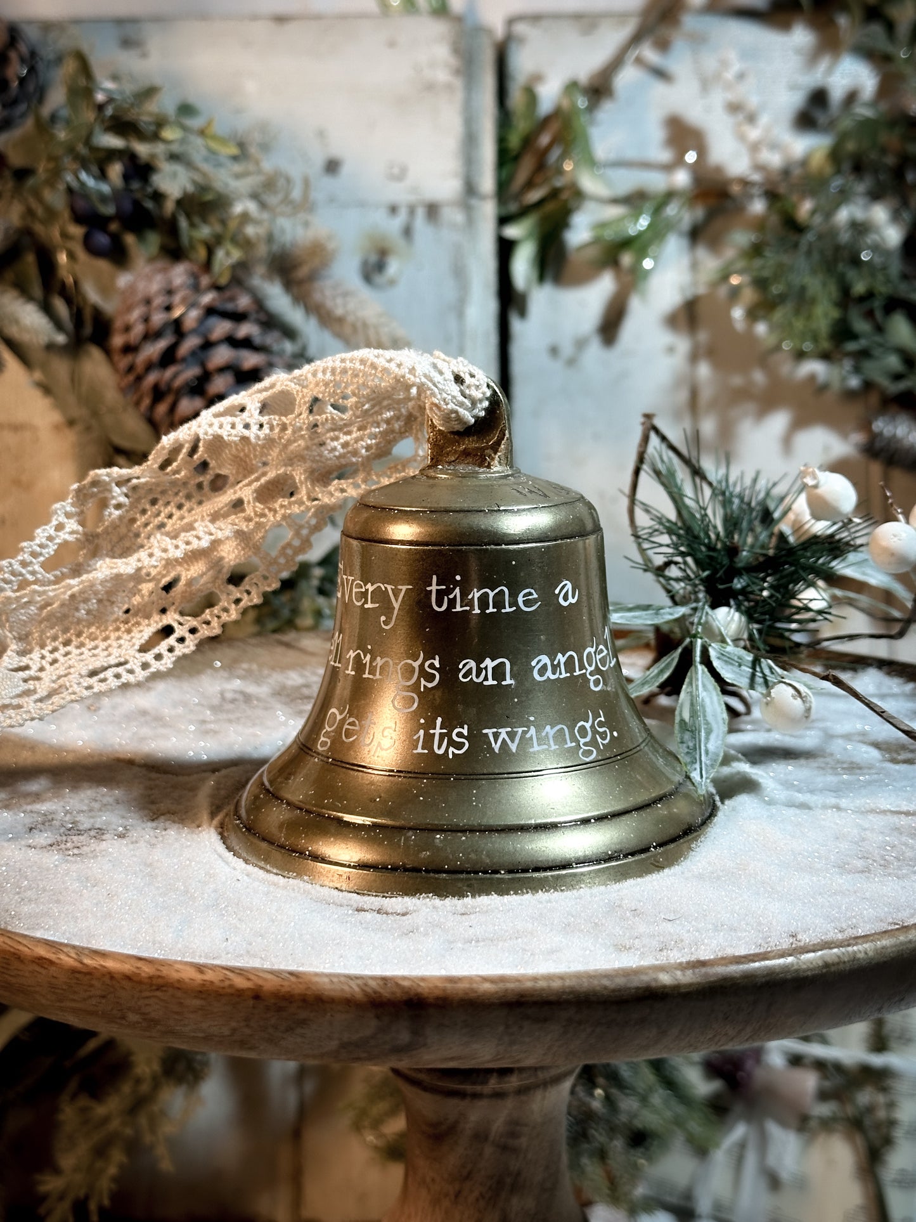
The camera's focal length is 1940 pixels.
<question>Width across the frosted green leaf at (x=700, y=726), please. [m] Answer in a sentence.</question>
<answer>For the frosted green leaf at (x=700, y=726), the width is 0.013 m.</answer>
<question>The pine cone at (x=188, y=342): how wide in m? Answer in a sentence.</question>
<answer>For the pine cone at (x=188, y=342), the width is 0.057 m.</answer>
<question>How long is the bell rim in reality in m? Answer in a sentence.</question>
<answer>Lengthwise, the bell rim comes in at around 0.107 m.</answer>
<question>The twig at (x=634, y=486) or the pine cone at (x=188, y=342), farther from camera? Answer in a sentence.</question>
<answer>Of the pair the twig at (x=634, y=486) and the pine cone at (x=188, y=342), the one farther out is the pine cone.</answer>
